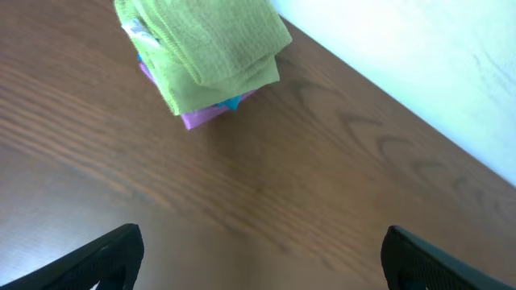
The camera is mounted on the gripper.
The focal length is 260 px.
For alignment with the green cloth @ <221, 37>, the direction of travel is left.
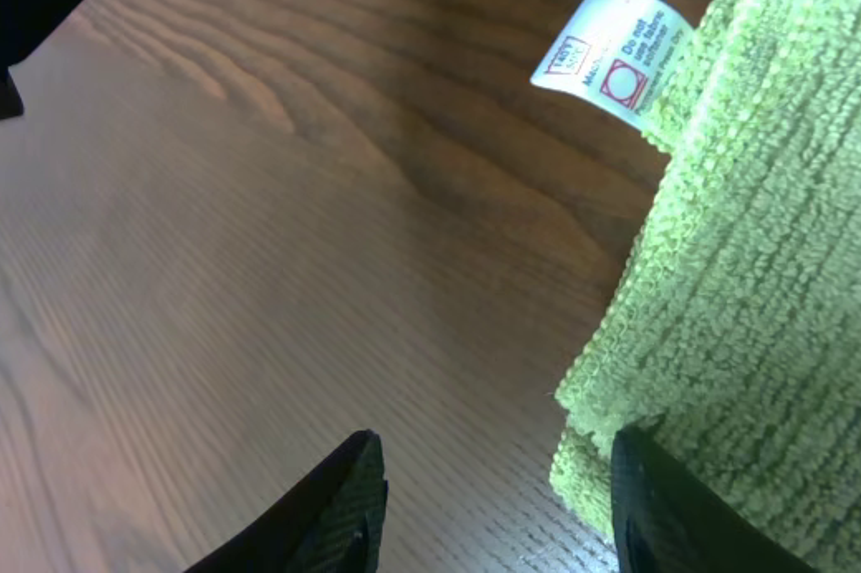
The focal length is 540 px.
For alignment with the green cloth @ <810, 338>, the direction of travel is right.
